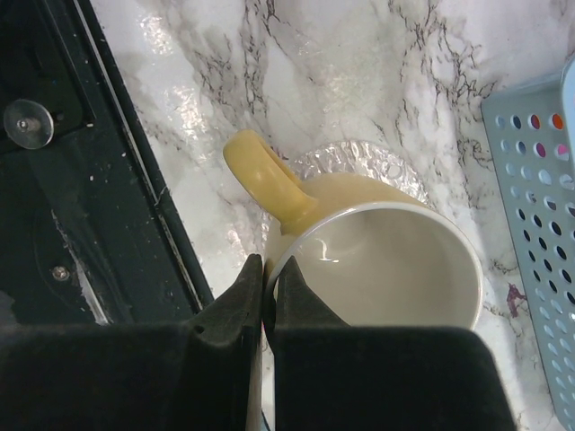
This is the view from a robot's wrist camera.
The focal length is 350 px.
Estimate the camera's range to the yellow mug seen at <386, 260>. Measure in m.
Roughly 0.181 m.
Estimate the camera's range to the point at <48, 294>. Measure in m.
Roughly 0.248 m.
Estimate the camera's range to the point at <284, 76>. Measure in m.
Roughly 0.218 m.
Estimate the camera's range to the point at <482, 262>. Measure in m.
Roughly 0.250 m.
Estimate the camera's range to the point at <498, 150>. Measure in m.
Roughly 0.219 m.
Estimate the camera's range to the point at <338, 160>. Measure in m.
Roughly 0.231 m.
